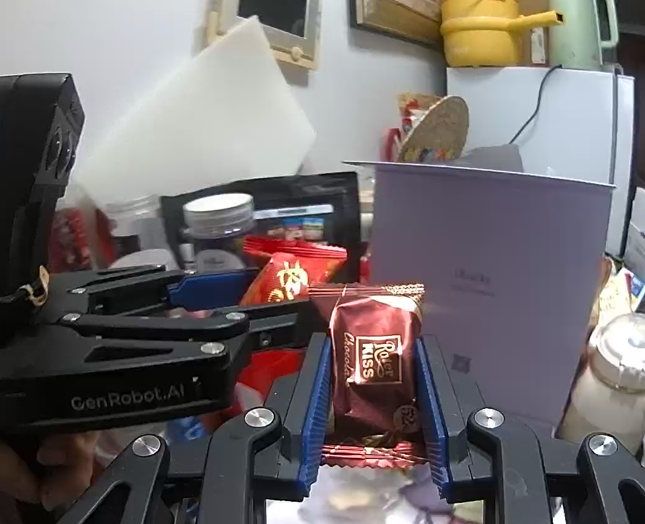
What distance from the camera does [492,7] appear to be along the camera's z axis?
0.705m

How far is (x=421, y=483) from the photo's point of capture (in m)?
0.294

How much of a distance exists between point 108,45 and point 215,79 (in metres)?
0.159

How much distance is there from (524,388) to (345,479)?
0.182m

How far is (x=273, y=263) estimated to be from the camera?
0.606 feet

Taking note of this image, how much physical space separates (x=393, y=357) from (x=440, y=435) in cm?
4.3

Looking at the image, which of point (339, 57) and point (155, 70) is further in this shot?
point (339, 57)

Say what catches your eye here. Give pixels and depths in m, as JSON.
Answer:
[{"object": "dark red Kiss chocolate packet", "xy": [376, 367], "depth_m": 0.115}]

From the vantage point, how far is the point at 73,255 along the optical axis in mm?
341

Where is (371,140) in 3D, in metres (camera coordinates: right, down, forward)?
(0.106, -0.271, 0.817)

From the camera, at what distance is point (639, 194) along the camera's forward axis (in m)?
0.605

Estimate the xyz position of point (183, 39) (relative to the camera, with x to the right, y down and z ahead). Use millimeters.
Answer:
(-197, -291, 425)

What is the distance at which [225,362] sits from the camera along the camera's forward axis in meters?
0.102

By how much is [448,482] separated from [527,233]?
0.263 m

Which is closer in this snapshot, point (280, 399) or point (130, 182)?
point (280, 399)

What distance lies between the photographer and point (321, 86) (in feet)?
2.152

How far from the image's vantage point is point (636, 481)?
0.044 metres

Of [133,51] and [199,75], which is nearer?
[133,51]
